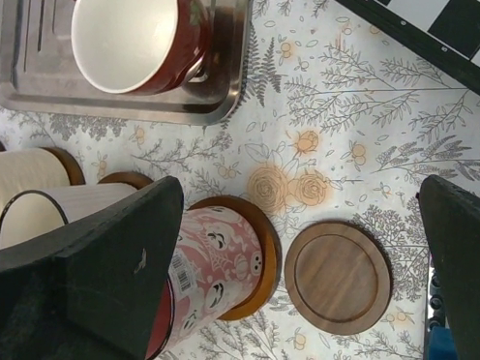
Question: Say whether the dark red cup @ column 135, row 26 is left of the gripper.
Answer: yes

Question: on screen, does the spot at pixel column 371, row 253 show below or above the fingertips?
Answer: below

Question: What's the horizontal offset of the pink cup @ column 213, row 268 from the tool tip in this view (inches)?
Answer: 2.4 in to the left

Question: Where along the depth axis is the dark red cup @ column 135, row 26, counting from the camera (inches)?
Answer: 15.1 in

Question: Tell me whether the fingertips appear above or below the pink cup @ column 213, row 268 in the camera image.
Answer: above

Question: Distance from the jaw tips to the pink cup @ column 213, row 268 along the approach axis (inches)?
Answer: 1.2 in

